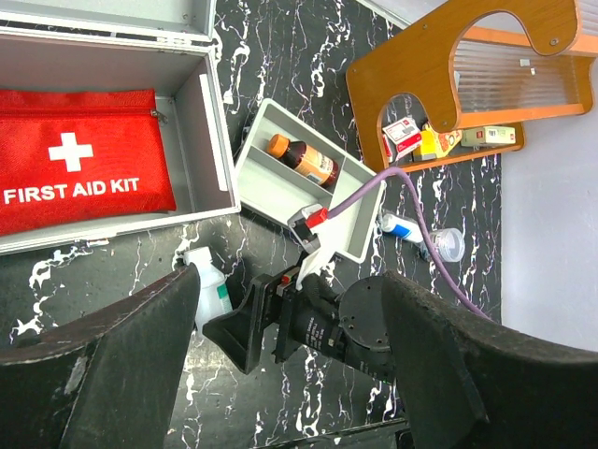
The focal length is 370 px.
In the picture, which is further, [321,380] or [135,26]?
[321,380]

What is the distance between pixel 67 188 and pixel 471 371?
36.9 cm

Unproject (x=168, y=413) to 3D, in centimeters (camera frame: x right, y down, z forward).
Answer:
(-3.9, 5.9, 11.6)

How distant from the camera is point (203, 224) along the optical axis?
0.449 meters

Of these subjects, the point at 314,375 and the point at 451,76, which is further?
the point at 314,375

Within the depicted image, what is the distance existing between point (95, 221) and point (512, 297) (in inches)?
33.52

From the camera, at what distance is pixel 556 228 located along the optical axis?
2.530ft

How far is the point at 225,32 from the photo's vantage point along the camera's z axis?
485mm

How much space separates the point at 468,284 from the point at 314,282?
512mm

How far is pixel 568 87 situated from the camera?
0.715 meters

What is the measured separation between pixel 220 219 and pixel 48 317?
0.208m

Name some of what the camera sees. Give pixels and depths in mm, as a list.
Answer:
- silver-grey metal case (209, 122): 347 mm
- red pouch (84, 159): 348 mm

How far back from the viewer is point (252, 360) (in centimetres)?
35.3

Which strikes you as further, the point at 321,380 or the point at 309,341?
the point at 321,380

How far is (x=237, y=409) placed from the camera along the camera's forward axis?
0.456 metres

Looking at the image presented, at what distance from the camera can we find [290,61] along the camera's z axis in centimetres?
53.9

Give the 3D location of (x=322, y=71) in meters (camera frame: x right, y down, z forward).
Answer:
(0.048, -0.243, 0.571)

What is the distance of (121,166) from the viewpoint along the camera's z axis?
366mm
